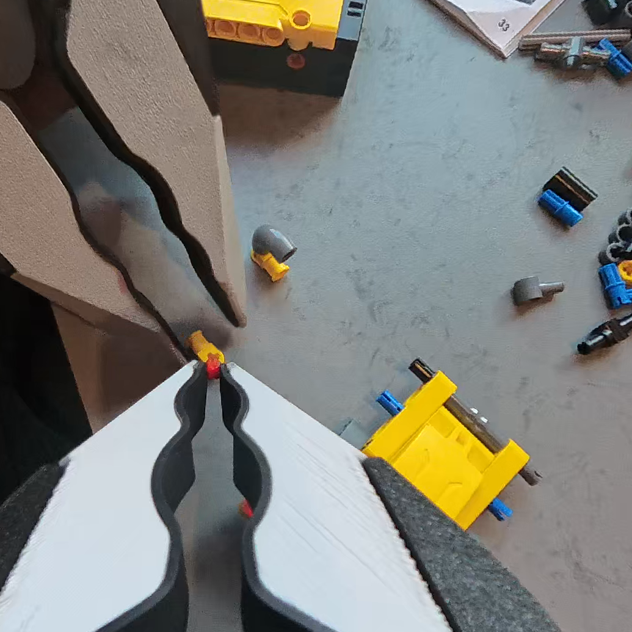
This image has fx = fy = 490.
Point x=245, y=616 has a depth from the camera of 2.7 inches.
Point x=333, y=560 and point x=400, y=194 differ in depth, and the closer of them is point x=333, y=560.
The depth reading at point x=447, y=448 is 6.2 inches.
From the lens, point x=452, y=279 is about 7.8 inches away.
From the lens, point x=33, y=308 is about 11.7 inches away.
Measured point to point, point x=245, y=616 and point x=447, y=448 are 4.0 inches apart.
